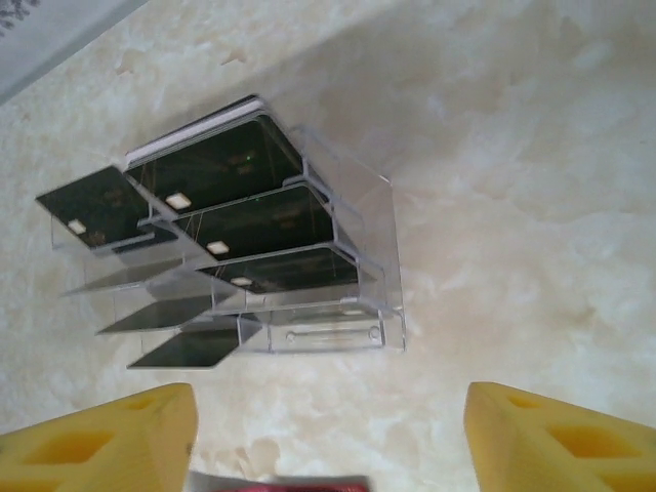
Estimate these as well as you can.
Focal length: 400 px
Question: The spot at (x=532, y=272) and the spot at (x=200, y=344): which is further from the camera?
Answer: the spot at (x=200, y=344)

Question: Which is closer to where the photo was taken from, the spot at (x=350, y=465) or the spot at (x=205, y=203)?
Answer: Closer: the spot at (x=205, y=203)

Question: Could you figure out which of the spot at (x=618, y=329) and the spot at (x=144, y=40) is farther away?
Answer: Probably the spot at (x=144, y=40).

Question: how far away is the spot at (x=105, y=338) from the camera in this shot
Answer: The camera is 38.1cm from the spot at (x=105, y=338).

Question: Compute the norm of the vector from the spot at (x=200, y=344) to the spot at (x=532, y=272).
Answer: approx 21.1cm

Question: How distant is the spot at (x=618, y=329) from the spot at (x=105, y=338)?
Answer: It comes to 40.2cm.

